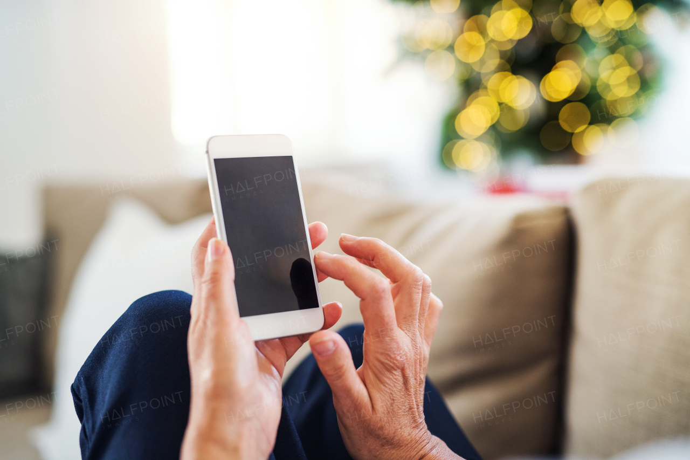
What does the white smartphone measure across?
=> 57 millimeters
